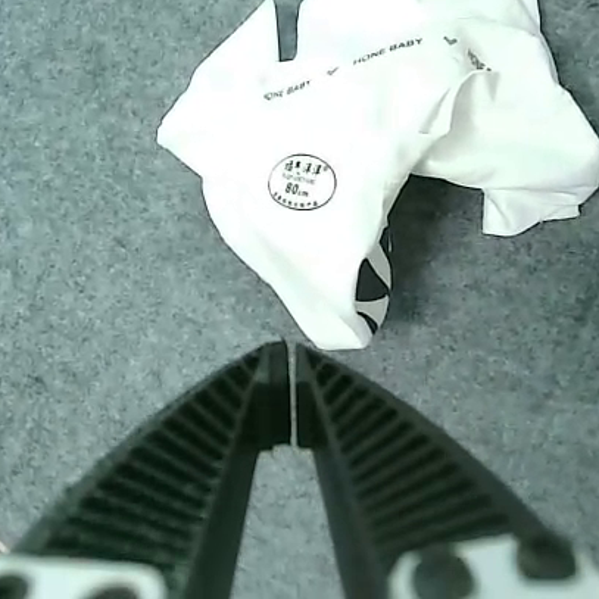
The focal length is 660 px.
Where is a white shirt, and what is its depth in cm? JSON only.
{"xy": [373, 144], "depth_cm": 24.4}
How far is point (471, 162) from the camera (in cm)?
26.5
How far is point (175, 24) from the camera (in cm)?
35.3
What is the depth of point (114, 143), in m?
0.351
